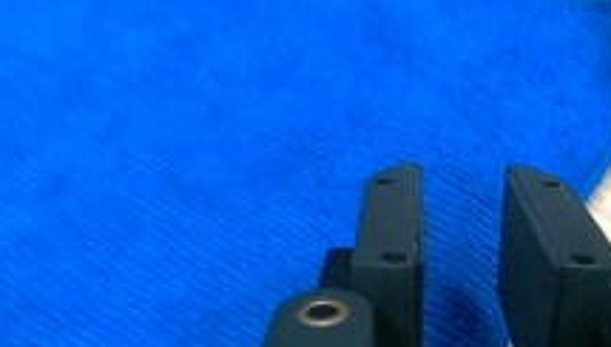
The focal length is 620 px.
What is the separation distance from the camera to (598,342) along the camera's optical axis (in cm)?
7.0

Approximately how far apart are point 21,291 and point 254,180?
0.05 meters

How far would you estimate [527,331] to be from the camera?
0.08m

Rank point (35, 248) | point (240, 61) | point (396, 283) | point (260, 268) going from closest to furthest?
point (396, 283), point (260, 268), point (35, 248), point (240, 61)

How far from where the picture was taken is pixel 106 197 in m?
0.15

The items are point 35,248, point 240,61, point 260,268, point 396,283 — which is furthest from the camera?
point 240,61

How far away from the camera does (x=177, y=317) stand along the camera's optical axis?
12.5 cm

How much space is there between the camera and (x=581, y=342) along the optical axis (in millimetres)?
72

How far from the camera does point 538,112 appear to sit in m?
0.14

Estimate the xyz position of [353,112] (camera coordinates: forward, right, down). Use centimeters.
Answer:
(15.1, 1.2, -1.5)

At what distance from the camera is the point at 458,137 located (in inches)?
5.62

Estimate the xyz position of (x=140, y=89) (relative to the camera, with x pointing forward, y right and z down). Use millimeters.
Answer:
(165, -40, -21)

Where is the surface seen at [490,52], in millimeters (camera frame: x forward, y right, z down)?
(156, 48, -32)

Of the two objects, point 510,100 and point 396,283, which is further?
point 510,100

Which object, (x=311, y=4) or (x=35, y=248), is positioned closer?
(x=35, y=248)

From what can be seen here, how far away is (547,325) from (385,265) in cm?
2.2

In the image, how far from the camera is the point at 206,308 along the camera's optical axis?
0.12 metres

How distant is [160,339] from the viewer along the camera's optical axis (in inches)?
4.70

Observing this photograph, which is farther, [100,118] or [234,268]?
[100,118]

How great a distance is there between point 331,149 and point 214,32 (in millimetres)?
52

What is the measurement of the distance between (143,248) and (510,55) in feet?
0.33

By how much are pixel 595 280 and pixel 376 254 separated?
0.03 meters

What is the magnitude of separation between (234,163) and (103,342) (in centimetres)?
4.9
